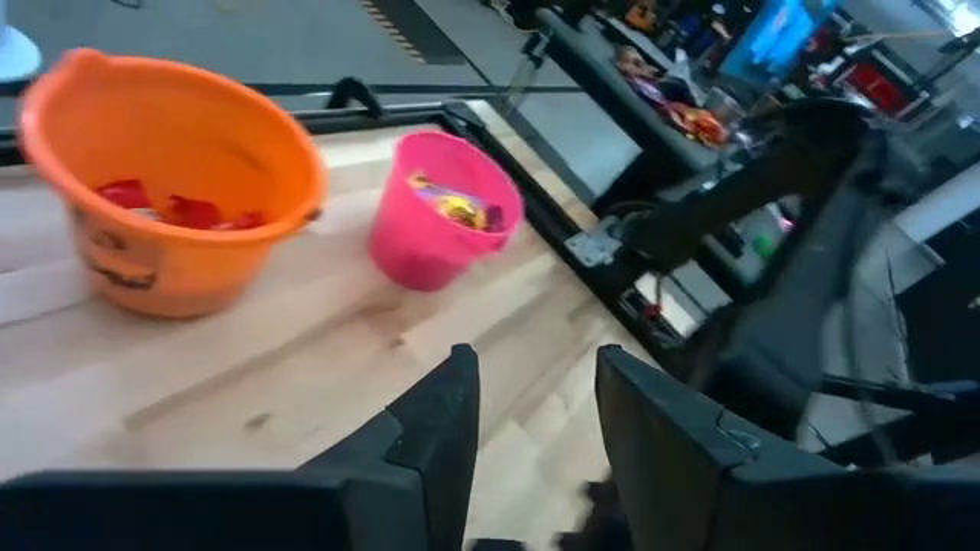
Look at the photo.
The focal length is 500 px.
Someone wants to drag the pink bucket at column 426, row 247 to the orange bucket at column 144, row 120. Do they drag it right or left in the picture? left
To get the orange bucket at column 144, row 120 onto the pink bucket at column 426, row 247, is the required image direction down or up? down
